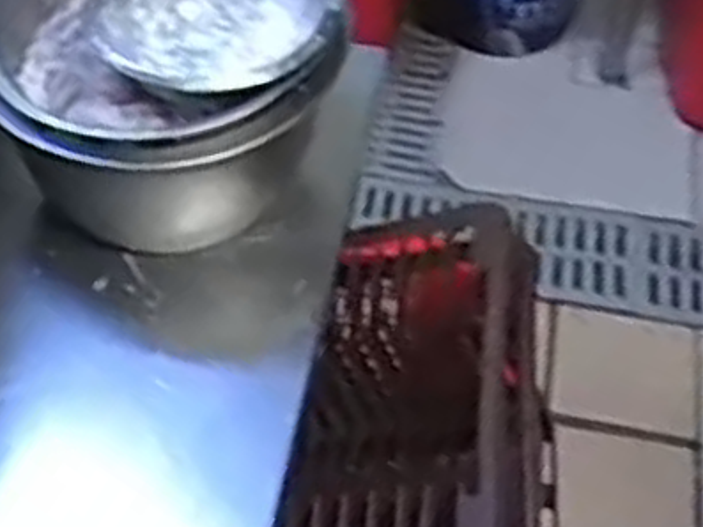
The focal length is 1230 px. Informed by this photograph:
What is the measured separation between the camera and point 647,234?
197.0cm

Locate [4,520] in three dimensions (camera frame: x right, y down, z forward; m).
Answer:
(-0.222, 0.167, 0.776)

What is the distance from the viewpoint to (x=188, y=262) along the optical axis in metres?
0.90

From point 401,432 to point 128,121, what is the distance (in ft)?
1.11

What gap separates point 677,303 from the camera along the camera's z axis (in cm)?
191.8

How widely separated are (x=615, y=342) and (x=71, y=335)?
1.14 meters

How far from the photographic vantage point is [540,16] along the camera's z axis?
215.0 cm

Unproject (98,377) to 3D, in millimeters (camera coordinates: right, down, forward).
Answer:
(-174, 79, 840)

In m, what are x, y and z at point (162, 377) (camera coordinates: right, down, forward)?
(-0.131, 0.079, 0.845)

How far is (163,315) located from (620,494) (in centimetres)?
95.8

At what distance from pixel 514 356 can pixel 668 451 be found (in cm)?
83.1

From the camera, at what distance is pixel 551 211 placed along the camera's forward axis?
2024 mm

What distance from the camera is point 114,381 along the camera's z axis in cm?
83.8

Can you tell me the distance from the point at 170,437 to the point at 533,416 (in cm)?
28.7

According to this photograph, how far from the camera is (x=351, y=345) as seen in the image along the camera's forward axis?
97.7cm

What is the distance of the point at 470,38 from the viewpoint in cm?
220.7

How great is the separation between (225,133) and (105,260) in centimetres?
16.4

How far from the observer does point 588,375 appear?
1794mm
